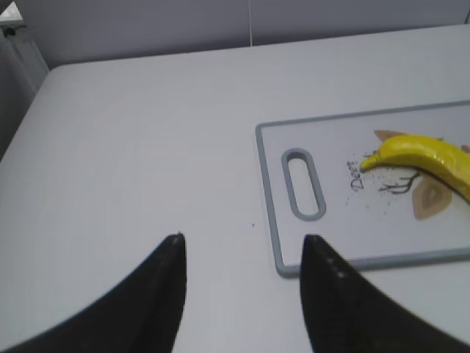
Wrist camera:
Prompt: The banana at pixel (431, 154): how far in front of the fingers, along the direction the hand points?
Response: Depth-wise, along the approach, the banana at pixel (431, 154) lies in front of the fingers by 0.297 m.

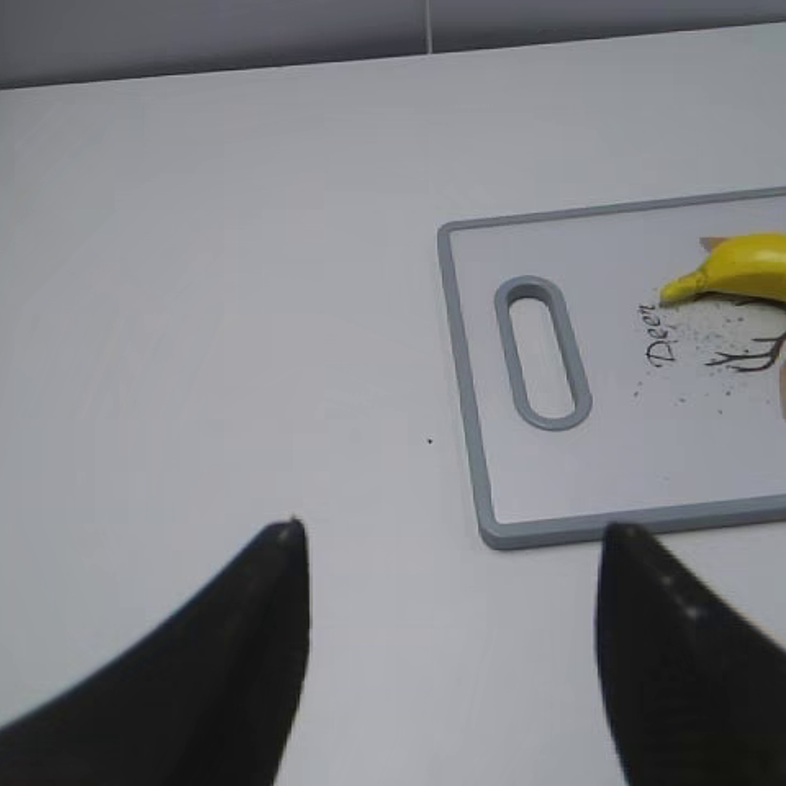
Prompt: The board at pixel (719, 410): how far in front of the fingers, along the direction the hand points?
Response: Depth-wise, along the approach, the board at pixel (719, 410) lies in front of the fingers by 0.275 m.

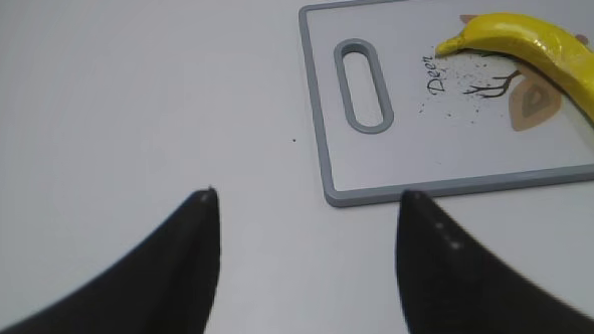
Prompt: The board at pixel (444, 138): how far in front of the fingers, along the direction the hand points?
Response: Depth-wise, along the approach, the board at pixel (444, 138) lies in front of the fingers by 0.261 m.

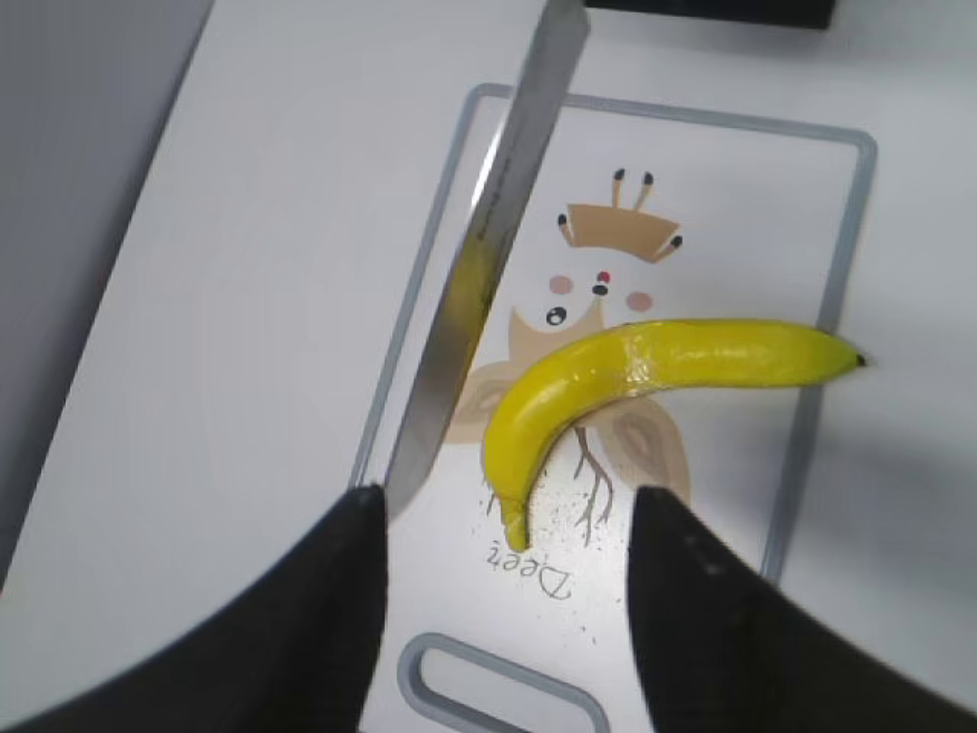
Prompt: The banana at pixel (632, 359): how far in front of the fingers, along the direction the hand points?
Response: Depth-wise, along the approach, the banana at pixel (632, 359) lies in front of the fingers by 0.231 m.

